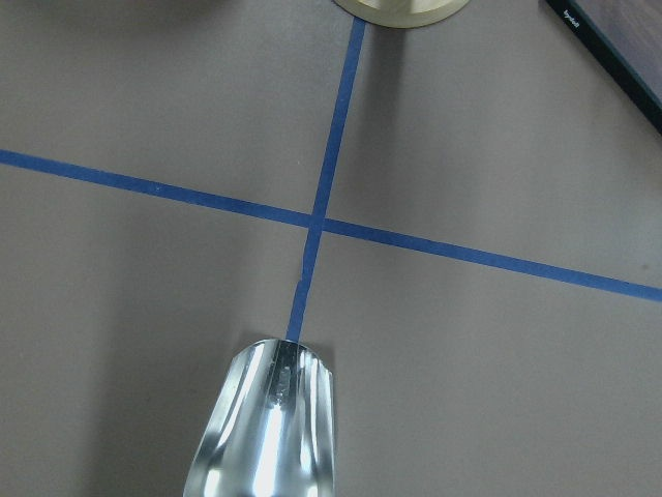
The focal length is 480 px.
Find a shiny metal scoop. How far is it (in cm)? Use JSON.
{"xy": [267, 439], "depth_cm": 32.2}
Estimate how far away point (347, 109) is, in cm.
36.0
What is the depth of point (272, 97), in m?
0.356
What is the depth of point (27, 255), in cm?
34.1
